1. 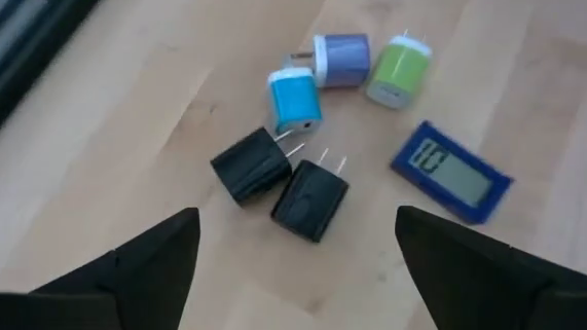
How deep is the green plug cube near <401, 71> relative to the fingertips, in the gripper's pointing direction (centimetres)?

About 11 cm.

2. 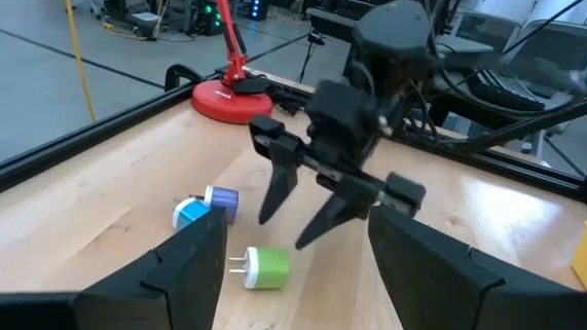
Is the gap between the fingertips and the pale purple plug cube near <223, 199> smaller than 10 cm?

No.

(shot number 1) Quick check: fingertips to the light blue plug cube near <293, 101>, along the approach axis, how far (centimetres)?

About 10 cm.

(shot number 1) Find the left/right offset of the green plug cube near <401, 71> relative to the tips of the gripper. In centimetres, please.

Right: 7 cm.

